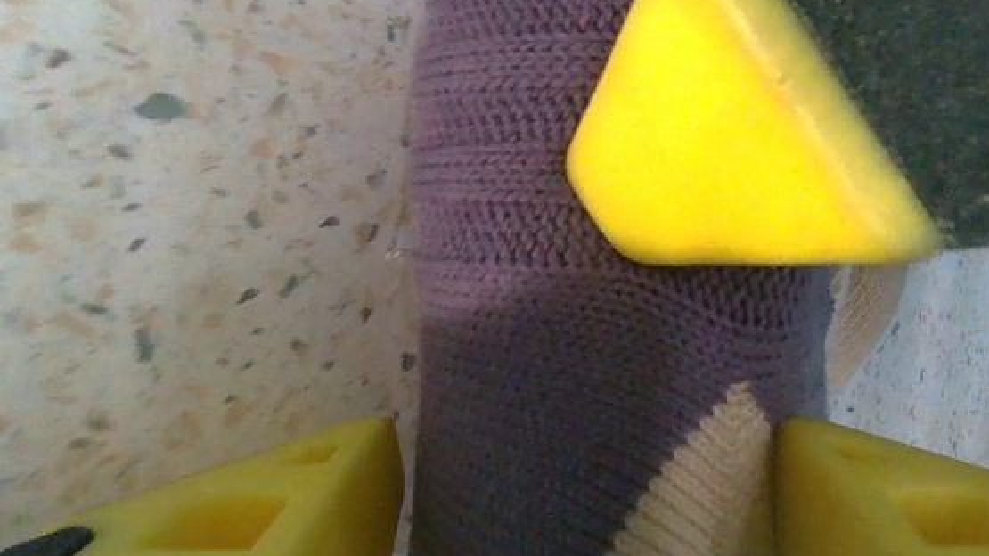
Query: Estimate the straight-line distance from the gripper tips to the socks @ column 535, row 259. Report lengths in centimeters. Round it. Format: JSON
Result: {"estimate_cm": 3}
